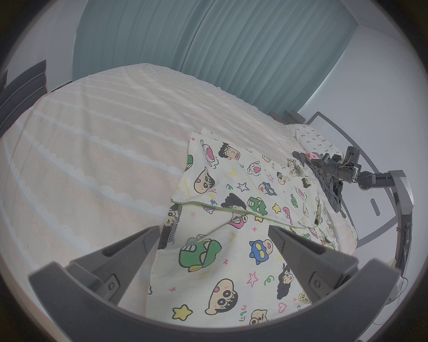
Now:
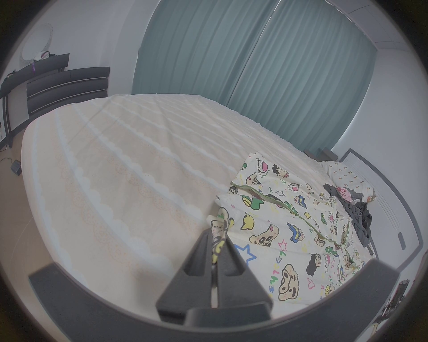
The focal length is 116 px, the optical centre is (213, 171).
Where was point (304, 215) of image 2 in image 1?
[273, 211]
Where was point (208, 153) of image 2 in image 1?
[139, 155]
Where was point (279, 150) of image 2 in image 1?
[242, 118]
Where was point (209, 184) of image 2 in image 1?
[139, 213]
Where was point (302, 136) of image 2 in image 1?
[268, 99]
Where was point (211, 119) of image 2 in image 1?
[152, 94]
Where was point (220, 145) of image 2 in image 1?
[158, 133]
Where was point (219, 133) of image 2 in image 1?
[160, 112]
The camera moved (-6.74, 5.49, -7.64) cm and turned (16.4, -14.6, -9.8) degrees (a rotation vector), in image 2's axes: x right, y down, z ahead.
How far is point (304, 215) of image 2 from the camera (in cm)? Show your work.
In image 1: (273, 211)
Lens distortion: too large to triangulate
Depth ≈ 22.3 cm
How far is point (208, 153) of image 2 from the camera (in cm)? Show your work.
In image 1: (139, 155)
Lens distortion: too large to triangulate
Depth ≈ 29.0 cm
